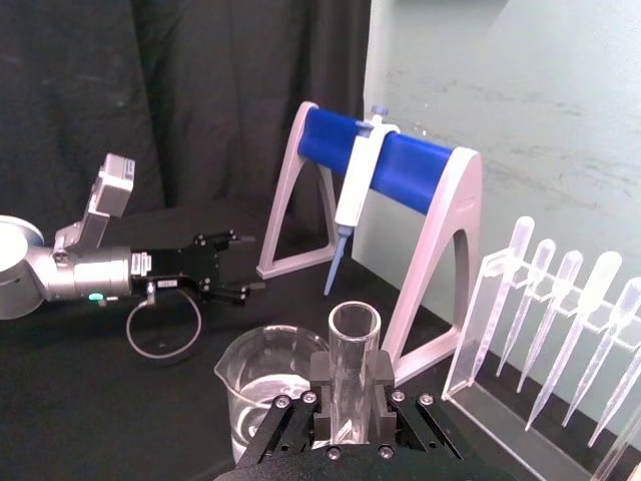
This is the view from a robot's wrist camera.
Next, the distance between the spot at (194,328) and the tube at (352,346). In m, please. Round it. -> 0.44
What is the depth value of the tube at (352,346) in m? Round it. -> 0.13
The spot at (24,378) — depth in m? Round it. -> 0.44
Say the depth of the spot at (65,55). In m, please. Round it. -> 0.65
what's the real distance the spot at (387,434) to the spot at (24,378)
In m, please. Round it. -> 0.48
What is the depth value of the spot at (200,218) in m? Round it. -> 0.83
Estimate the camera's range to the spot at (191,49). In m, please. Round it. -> 0.75
